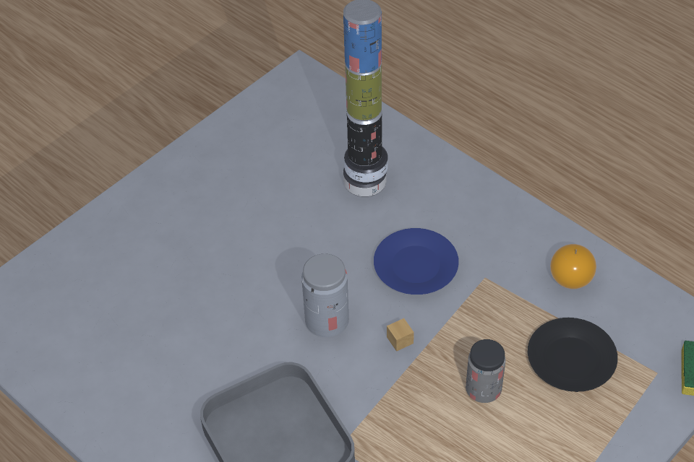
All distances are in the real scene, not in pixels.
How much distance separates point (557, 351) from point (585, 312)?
0.11m

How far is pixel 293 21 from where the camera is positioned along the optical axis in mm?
3811

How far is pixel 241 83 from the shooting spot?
3.64m

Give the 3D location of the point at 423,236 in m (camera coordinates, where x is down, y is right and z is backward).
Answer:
(0.010, 0.146, -2.399)

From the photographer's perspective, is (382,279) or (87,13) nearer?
(382,279)

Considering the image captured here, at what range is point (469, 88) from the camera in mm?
3609

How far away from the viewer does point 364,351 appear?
224.9 centimetres

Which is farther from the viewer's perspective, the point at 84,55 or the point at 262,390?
the point at 84,55

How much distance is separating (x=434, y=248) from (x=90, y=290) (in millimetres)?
648

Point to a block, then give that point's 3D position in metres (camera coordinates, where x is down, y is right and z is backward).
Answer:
(400, 334), at (0.183, 0.093, -2.227)

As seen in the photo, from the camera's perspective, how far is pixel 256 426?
7.059 feet

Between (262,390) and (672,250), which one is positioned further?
(672,250)

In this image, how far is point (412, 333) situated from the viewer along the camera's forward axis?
2230 mm

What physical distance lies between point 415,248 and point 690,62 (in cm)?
161.9

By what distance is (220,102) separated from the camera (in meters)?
3.59

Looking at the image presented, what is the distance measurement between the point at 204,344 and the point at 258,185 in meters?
0.39

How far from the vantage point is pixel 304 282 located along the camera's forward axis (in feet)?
7.15

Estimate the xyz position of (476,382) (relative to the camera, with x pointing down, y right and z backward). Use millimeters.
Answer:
(256, 217, -2130)
